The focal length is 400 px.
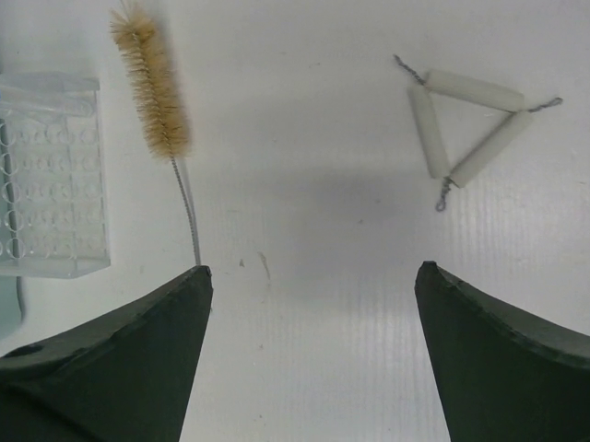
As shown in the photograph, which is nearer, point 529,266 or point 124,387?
point 124,387

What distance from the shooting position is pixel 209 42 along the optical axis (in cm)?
26.1

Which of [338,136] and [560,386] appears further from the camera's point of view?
[338,136]

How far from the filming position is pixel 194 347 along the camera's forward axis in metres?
0.131

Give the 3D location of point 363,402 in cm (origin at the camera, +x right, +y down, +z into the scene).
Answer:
(4.6, 12.2, 26.3)

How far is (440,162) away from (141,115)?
0.201 metres

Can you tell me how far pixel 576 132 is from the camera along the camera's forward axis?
21.3cm

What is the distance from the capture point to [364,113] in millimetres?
242

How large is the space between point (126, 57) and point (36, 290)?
193 mm

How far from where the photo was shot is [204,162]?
0.272m

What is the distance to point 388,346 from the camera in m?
0.255

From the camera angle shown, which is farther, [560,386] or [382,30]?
[382,30]

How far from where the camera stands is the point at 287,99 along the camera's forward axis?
0.253 m

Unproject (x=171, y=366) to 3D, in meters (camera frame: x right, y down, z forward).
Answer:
(-0.033, 0.039, 0.109)

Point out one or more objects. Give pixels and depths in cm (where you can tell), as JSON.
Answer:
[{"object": "tabletop", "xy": [312, 212], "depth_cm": 25.7}, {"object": "bristly brush", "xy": [151, 83], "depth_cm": 27.2}, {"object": "white triangle", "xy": [465, 124], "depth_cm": 22.7}, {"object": "clear tube rack", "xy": [40, 176]}]

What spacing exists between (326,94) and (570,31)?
138 mm

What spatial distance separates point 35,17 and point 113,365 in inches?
12.27

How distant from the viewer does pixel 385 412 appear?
260mm
